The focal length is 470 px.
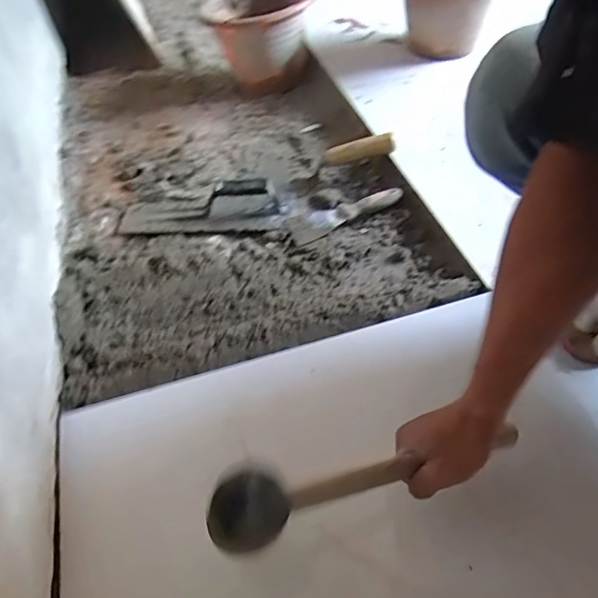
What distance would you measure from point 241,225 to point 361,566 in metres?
0.58

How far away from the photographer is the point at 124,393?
573mm

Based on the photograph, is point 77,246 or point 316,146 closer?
point 77,246

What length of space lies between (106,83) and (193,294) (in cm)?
87.8

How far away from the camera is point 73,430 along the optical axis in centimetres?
54.6

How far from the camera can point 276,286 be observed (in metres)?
0.70

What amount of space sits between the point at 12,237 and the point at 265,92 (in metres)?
0.76

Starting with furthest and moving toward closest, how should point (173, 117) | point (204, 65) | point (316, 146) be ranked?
1. point (204, 65)
2. point (173, 117)
3. point (316, 146)

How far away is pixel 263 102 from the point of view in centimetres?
115.3

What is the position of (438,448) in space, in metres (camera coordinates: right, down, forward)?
(0.120, 0.129, 0.390)

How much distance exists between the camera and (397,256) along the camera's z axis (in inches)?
29.45

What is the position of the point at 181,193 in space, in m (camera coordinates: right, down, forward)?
(-0.222, -0.196, 0.928)

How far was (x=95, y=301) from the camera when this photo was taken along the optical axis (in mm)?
682

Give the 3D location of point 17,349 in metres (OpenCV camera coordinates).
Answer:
(-0.297, 0.055, 0.506)

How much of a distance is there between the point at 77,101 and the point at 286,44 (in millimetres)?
537

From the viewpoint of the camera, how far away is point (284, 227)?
82.4 centimetres

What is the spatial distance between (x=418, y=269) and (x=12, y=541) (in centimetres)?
60.0

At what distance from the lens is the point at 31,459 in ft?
1.47

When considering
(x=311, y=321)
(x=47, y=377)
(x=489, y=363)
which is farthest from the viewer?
(x=311, y=321)

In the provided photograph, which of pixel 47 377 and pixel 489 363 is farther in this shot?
pixel 47 377

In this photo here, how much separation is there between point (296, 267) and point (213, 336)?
18.2 cm

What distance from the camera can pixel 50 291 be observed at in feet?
2.18

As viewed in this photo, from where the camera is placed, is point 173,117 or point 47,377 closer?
point 47,377
